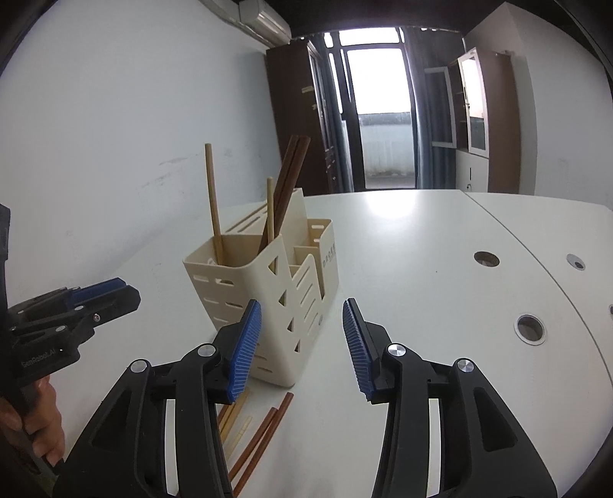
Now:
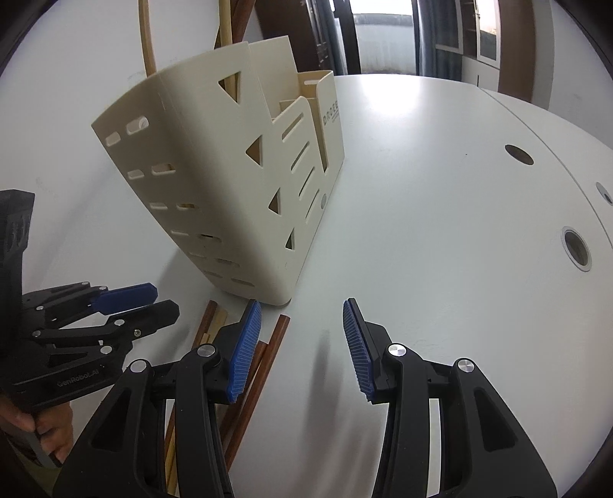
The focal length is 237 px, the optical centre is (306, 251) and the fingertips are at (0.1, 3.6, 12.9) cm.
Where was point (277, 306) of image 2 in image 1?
[286, 387]
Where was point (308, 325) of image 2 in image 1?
[308, 400]
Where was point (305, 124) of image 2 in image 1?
[310, 273]
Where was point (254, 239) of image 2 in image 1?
[278, 348]
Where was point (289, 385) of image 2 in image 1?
[294, 438]
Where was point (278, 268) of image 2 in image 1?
[289, 362]
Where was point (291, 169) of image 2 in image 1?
[300, 304]
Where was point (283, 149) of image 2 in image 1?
[297, 293]
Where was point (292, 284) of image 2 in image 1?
[297, 373]
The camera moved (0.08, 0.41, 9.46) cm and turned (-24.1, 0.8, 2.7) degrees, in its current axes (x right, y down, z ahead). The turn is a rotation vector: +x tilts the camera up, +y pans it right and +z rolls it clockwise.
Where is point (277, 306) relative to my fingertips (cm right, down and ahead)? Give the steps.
In image 1: (286, 387)
Lens distortion: too large to triangulate
Depth ~ 17.1 cm
Right of the camera = (x - centre x) * depth / focal length = (277 - 306) * 17.1 / 237 = -2.1 cm
Down from the camera = (y - centre y) * depth / focal length = (306 - 251) * 17.1 / 237 = 4.0 cm
Offset = (right, down, depth) - fingertips = (-2.1, 4.0, 17.1) - (0.1, 3.6, 12.9) = (-2.2, 0.4, 4.2) cm
Would closing now pinch that exact spot? no
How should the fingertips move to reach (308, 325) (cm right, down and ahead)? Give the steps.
In image 1: (308, 400)
Lens distortion: too large to triangulate
Depth ~ 15.8 cm
Right of the camera ~ 0.1 cm
Down from the camera ~ 5.1 cm
Offset = (right, down, depth) - fingertips = (0.1, 5.1, 15.8) - (0.1, 3.6, 12.9) = (0.0, 1.5, 2.9) cm
Would closing now pinch that exact spot? no
